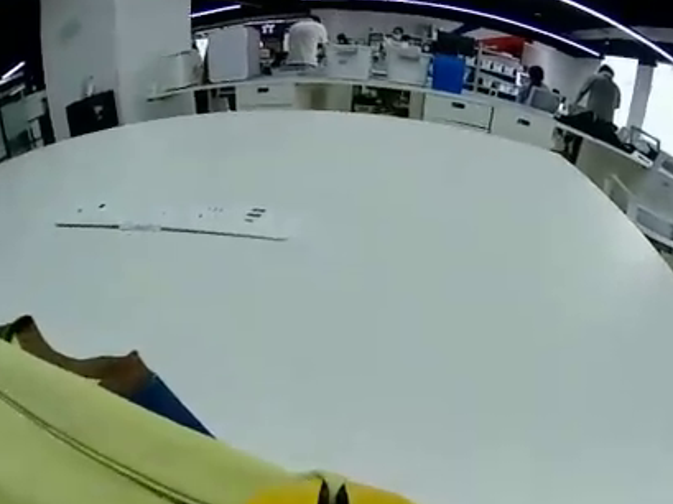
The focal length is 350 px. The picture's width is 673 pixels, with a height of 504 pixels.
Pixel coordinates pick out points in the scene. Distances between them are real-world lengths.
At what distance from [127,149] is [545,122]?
2112 millimetres

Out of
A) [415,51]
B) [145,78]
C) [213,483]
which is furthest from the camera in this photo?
[145,78]

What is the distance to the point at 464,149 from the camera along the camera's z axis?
1.821 ft

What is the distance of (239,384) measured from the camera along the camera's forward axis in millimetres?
148

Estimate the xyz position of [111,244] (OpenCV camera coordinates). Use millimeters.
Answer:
(-199, -16, 263)

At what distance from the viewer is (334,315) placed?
0.193 meters

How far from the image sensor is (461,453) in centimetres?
12.1

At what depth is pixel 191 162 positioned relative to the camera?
0.450 metres

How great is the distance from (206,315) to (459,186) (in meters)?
0.319

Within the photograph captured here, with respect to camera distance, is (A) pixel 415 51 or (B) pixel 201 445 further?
(A) pixel 415 51

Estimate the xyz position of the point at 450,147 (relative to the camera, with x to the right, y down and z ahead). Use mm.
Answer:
(191, -184, 553)

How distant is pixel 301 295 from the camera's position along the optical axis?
20.6 centimetres

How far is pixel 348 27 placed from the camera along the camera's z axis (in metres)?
5.482

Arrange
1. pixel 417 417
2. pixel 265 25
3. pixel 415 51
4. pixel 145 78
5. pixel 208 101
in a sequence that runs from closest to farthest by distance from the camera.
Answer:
pixel 417 417
pixel 415 51
pixel 145 78
pixel 208 101
pixel 265 25

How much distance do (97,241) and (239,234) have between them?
0.477 ft

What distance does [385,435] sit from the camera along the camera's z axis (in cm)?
12.9

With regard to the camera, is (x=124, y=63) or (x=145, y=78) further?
(x=145, y=78)

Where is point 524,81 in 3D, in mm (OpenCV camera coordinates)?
(2640, -2590, 4050)

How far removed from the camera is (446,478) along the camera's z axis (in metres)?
0.111

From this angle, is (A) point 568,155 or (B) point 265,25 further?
(B) point 265,25

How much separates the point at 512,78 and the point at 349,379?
5.940 meters

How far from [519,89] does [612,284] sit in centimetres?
493.9

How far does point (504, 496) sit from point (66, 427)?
0.202 m
